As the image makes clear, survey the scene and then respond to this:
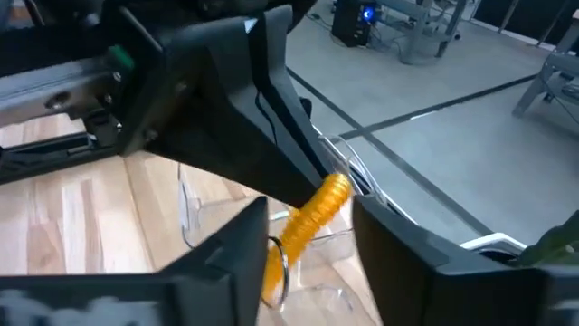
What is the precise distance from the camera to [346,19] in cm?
340.8

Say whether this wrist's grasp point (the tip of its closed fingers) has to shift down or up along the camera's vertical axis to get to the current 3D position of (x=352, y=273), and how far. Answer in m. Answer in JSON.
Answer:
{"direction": "down", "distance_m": 0.140}

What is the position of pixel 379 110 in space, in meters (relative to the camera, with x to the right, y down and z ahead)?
(0.760, -0.419, 2.444)

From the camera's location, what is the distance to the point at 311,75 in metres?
2.811

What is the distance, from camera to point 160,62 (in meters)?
0.075

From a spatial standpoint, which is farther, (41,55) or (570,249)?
(570,249)

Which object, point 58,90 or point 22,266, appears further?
point 22,266

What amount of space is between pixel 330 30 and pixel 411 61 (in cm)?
116.4

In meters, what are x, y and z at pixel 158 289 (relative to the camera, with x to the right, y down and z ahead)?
(-0.015, 0.015, 0.034)

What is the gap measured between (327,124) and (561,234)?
203.1cm

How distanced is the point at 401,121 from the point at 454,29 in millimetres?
1789

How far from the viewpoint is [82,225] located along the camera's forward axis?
1.413ft

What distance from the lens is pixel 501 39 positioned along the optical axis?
4.102 meters

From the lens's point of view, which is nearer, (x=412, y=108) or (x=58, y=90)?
(x=58, y=90)

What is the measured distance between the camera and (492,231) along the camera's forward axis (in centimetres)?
159.5

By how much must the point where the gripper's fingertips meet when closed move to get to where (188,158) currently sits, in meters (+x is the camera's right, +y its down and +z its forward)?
(-0.048, -0.020, 0.002)

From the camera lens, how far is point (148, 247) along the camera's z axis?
0.416 meters

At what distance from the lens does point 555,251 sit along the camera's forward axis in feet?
0.720

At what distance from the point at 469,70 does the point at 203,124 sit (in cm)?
384.8

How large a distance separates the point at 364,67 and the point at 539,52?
265.0 centimetres

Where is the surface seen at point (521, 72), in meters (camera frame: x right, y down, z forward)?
(2.637, -0.997, 3.282)

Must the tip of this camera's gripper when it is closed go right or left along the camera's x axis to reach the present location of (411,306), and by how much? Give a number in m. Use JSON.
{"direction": "right", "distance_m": 0.018}

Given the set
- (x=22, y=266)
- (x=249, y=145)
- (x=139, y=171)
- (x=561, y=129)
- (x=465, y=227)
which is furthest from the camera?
(x=561, y=129)

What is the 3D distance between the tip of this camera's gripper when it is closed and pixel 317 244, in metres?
0.354

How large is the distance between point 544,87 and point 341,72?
5.479 feet

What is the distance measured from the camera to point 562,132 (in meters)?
2.411

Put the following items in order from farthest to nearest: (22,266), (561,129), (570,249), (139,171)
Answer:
(561,129) > (139,171) > (22,266) > (570,249)
